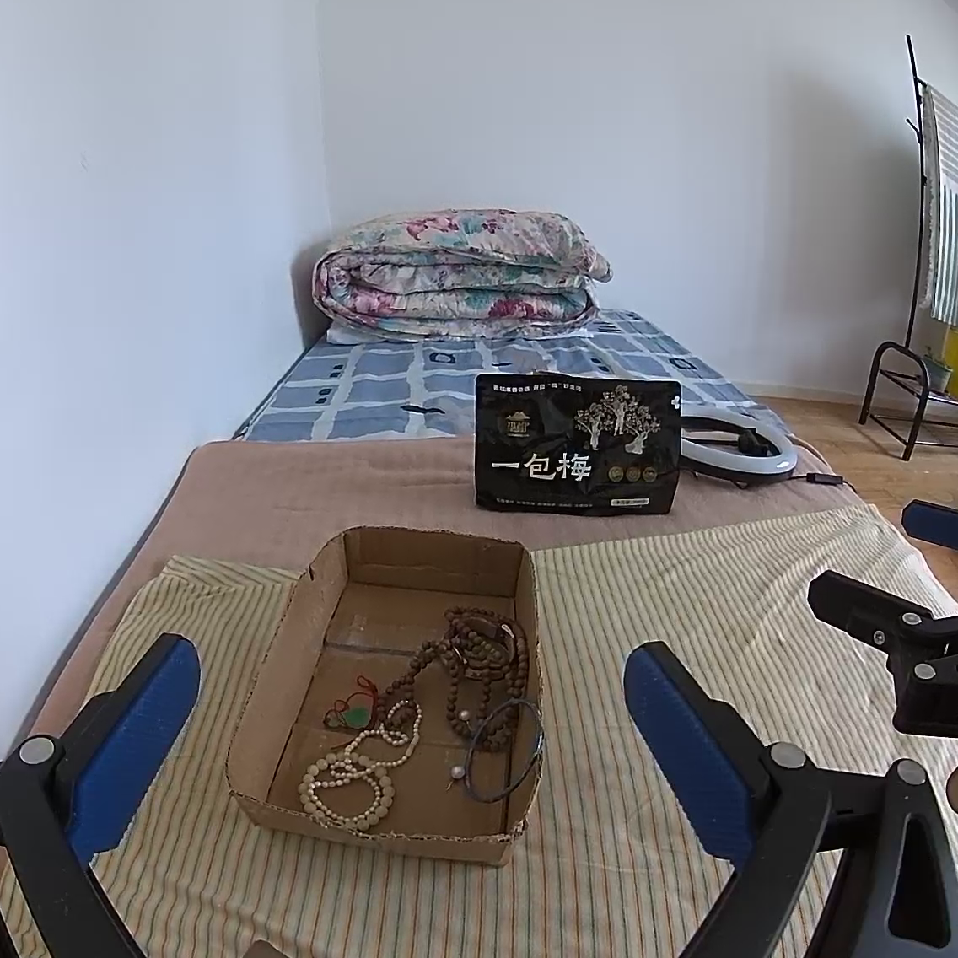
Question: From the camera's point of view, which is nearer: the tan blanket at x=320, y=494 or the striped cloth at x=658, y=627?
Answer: the striped cloth

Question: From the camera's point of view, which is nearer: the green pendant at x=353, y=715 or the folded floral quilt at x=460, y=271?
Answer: the green pendant

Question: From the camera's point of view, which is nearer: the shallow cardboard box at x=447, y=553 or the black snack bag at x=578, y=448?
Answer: the shallow cardboard box

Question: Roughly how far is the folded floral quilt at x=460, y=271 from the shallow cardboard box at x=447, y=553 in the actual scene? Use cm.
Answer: 95.1 centimetres

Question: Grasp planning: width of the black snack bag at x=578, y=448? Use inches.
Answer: 6.0 inches

